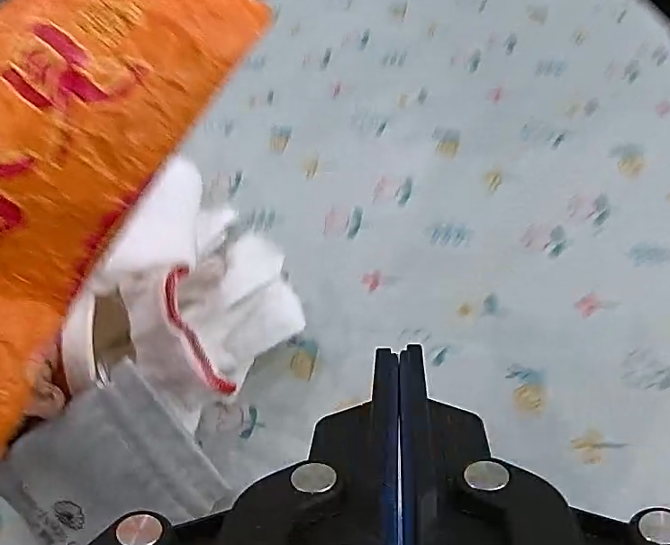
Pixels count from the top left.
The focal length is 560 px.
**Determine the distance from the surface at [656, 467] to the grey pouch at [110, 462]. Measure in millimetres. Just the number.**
214

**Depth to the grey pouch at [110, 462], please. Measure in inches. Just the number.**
8.1

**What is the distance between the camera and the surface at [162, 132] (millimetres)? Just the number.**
125

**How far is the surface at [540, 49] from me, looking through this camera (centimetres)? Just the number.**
31.0

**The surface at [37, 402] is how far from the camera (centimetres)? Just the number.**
20.0

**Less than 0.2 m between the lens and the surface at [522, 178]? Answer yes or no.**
no

